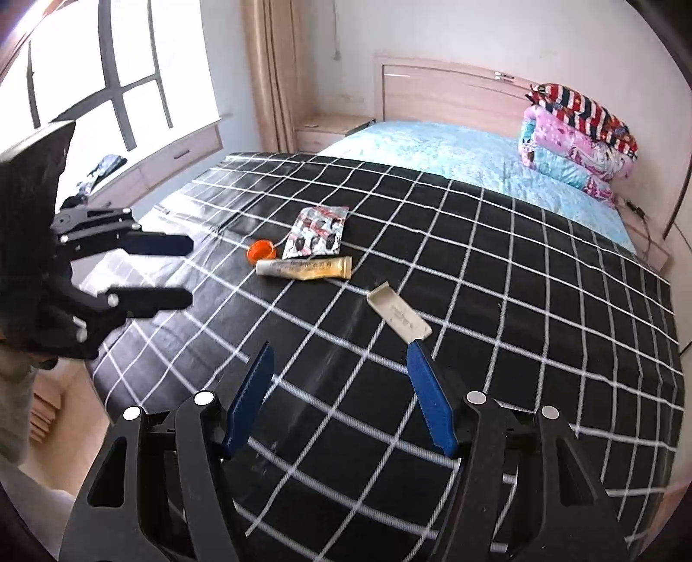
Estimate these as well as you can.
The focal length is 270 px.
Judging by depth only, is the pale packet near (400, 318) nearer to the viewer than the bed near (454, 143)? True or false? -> true
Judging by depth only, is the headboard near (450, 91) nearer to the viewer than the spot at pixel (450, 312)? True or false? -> false
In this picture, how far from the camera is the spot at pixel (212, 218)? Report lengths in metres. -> 0.334 m
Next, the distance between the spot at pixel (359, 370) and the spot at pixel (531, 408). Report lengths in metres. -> 0.134 m
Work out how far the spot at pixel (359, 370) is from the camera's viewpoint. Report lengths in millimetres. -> 183 mm
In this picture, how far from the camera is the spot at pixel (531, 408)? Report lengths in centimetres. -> 14.2 cm
